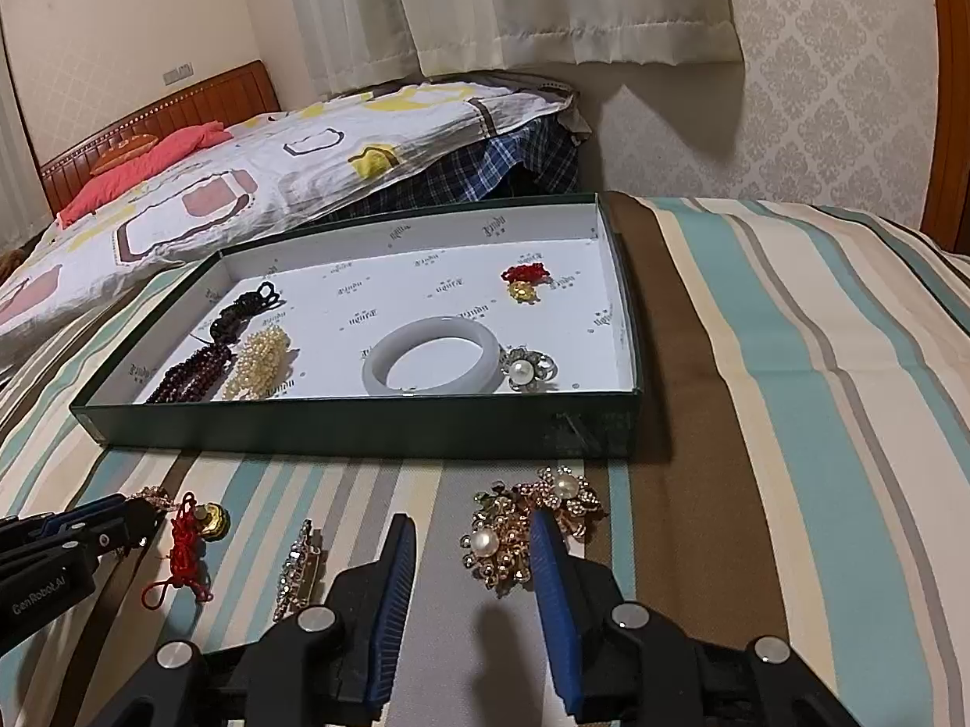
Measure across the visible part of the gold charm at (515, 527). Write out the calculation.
True size ≈ 5.0 cm
Endpoints: (464, 566), (583, 478)
Size in pixels = √((583 − 464)² + (566 − 478)²) = 148 px
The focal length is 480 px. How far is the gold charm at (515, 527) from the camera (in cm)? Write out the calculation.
Distance = focal length × true size / size in pixels = 480 × 5.0 / 148 = 16.2 cm
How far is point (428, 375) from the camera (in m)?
0.237
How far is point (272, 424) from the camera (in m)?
0.197
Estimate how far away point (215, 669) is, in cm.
6.2
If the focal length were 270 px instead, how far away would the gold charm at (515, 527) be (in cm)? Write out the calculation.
Distance = focal length × true size / size in pixels = 270 × 5.0 / 148 = 9.1 cm
